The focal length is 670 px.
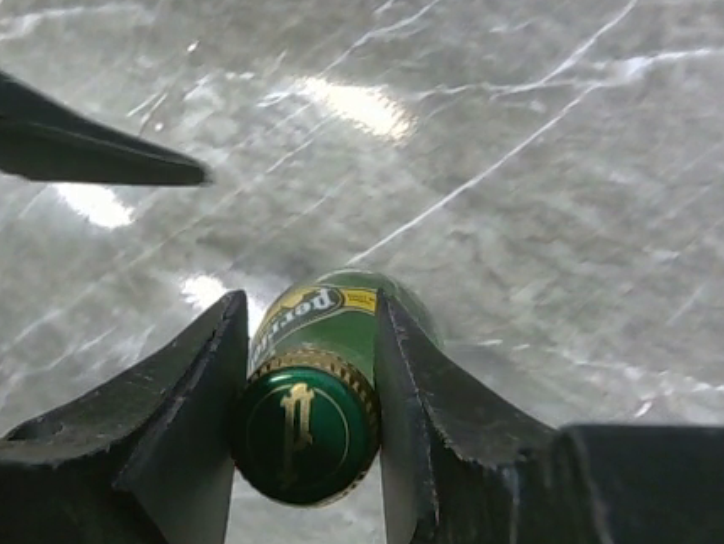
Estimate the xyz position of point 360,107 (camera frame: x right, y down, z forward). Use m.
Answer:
(-0.001, -0.098, 0.390)

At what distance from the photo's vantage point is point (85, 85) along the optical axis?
41.8 cm

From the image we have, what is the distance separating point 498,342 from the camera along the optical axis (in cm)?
38.3

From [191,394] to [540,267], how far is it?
316 mm

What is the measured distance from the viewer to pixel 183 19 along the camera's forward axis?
406 millimetres

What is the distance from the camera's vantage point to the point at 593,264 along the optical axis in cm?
37.3

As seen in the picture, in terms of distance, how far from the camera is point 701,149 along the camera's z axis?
36.1 cm

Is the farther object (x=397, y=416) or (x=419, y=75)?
(x=419, y=75)

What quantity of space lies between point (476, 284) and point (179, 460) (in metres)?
0.351

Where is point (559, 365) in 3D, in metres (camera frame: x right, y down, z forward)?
(0.109, 0.051, 0.379)

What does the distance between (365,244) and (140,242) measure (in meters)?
0.144

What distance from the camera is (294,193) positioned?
399mm

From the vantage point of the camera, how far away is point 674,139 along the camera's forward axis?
0.363 metres

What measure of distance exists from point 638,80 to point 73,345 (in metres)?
0.379

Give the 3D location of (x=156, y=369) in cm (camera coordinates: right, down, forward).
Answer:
(-3.0, 1.4, 9.8)

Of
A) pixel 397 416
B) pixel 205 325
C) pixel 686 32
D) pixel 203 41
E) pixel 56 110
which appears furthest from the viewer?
pixel 203 41

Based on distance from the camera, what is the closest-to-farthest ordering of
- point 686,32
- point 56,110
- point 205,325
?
point 205,325
point 56,110
point 686,32

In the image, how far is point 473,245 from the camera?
0.383 m

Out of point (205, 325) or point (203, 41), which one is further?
point (203, 41)

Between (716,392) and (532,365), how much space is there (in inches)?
3.77

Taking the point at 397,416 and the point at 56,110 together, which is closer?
the point at 397,416

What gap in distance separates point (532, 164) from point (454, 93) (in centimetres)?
6.0

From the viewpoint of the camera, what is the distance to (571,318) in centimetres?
37.6
